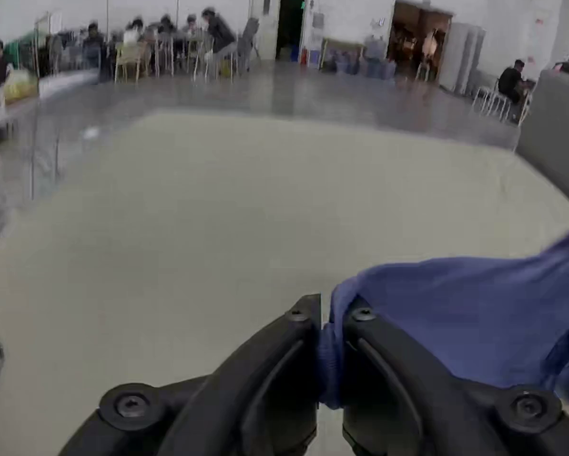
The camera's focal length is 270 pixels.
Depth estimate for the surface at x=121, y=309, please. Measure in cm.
Roughly 43.0 cm from the viewpoint.
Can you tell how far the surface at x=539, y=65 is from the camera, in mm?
Estimated at 3859 mm.
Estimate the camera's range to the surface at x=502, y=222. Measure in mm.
626 mm or so.
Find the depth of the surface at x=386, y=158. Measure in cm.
The surface at x=386, y=158 sits about 90.7 cm away.
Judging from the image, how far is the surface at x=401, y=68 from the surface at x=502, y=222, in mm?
Close to 7192 mm.
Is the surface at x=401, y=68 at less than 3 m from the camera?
No
